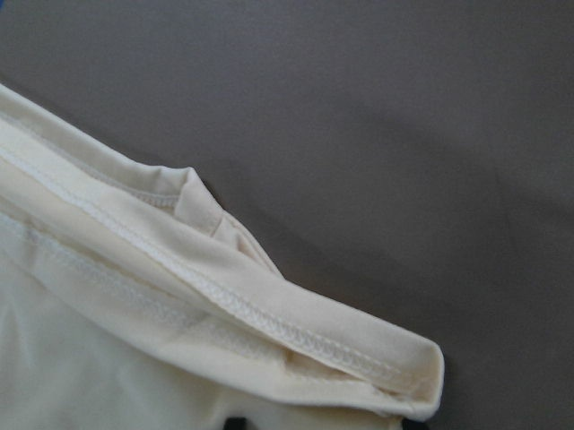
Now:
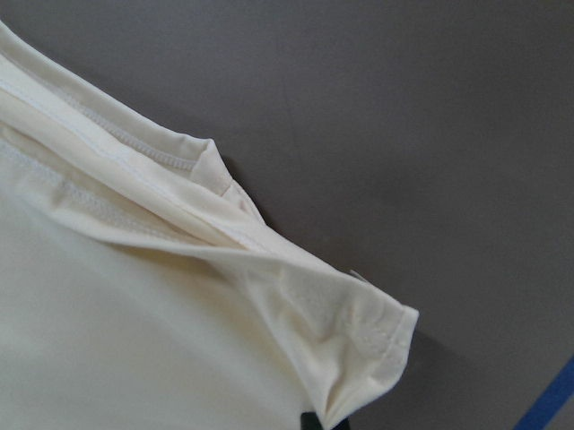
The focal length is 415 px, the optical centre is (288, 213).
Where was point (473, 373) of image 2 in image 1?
out of view
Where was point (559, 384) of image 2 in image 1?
out of view
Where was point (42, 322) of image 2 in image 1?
out of view
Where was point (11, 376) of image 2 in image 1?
out of view
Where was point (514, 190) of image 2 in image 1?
out of view
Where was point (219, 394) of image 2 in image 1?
out of view
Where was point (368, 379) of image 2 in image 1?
out of view
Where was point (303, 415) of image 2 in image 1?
out of view
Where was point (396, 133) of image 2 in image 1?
out of view
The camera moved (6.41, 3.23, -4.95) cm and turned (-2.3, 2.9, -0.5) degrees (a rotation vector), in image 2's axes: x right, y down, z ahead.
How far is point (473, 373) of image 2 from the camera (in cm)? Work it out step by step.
In image 1: out of view, so can't triangulate
Estimated depth ≈ 19.0 cm
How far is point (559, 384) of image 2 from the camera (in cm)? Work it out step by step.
In image 1: out of view, so can't triangulate
Estimated depth ≈ 18.4 cm
